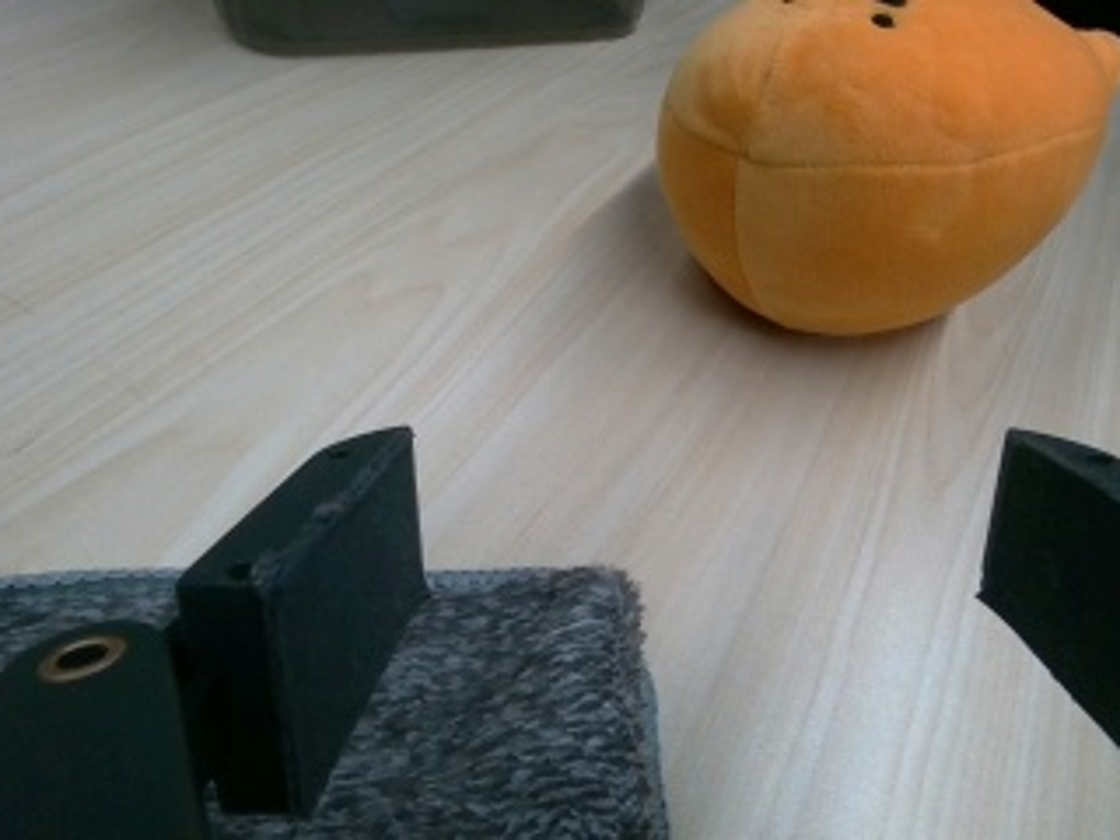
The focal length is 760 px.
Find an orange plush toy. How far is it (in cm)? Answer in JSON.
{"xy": [883, 159], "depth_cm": 18.9}
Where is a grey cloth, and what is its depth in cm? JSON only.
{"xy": [495, 736], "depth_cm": 13.6}
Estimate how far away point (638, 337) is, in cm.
24.6
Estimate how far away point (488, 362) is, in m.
0.228
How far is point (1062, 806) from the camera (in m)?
0.169
